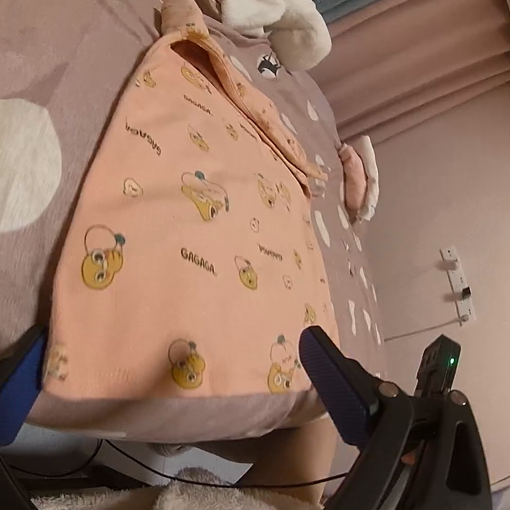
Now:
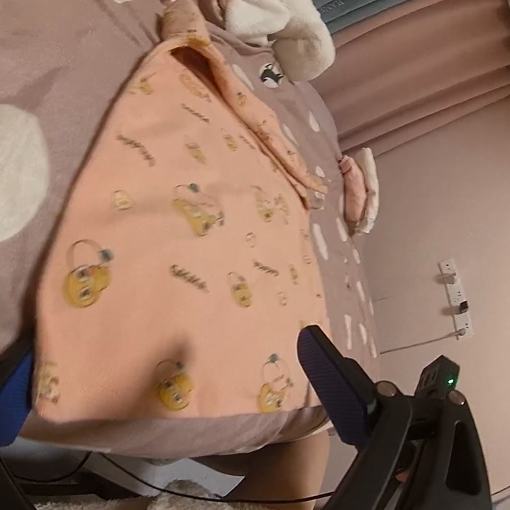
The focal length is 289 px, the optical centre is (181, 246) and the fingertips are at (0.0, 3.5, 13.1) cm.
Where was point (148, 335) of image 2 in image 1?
[160, 316]
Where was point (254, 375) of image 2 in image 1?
[263, 355]
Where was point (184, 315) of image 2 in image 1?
[194, 297]
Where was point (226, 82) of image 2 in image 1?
[225, 74]
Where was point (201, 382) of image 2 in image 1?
[213, 362]
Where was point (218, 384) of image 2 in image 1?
[229, 364]
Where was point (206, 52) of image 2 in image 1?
[205, 45]
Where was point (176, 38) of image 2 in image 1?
[175, 32]
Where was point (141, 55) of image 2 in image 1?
[143, 49]
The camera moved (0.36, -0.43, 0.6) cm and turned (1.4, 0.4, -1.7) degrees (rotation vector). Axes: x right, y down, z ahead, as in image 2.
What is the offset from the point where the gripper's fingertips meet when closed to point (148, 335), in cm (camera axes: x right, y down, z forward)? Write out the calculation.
Same point in image 1: (160, 316)
Lens distortion: too large to triangulate
Depth ≈ 12.1 cm
Right of the camera ≈ -1.5 cm
Down from the camera ≈ 3.9 cm
From the fingertips = (right, down, depth) − fingertips = (-1.5, 3.9, 12.1) − (0.0, 3.5, 13.1) = (-1.5, 0.4, -1.0) cm
Would closing now pinch that exact spot? yes
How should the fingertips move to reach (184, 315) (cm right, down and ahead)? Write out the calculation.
Same point in image 1: (194, 297)
Lens distortion: too large to triangulate
Depth ≈ 14.1 cm
Right of the camera = (x − centre x) × depth / focal length = (184 − 181) × 14.1 / 289 = 0.1 cm
Down from the camera = (y − centre y) × depth / focal length = (315 − 246) × 14.1 / 289 = 3.4 cm
From the fingertips = (right, down, depth) − fingertips = (0.1, 3.4, 14.1) − (0.0, 3.5, 13.1) = (0.1, -0.1, 1.0) cm
Would closing now pinch that exact spot? maybe
